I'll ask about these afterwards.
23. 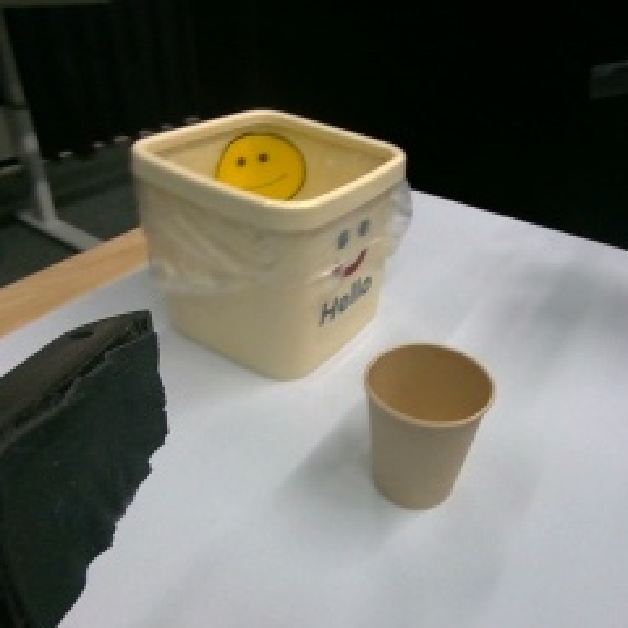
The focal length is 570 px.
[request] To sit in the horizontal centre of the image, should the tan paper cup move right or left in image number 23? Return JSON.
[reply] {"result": "left"}
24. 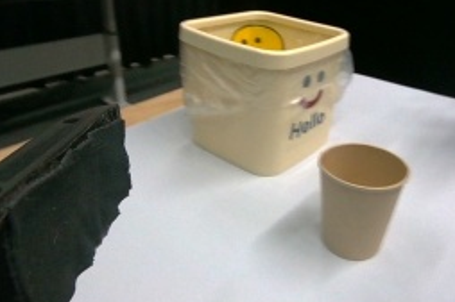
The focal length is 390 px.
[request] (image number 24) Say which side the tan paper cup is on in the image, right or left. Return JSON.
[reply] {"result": "right"}
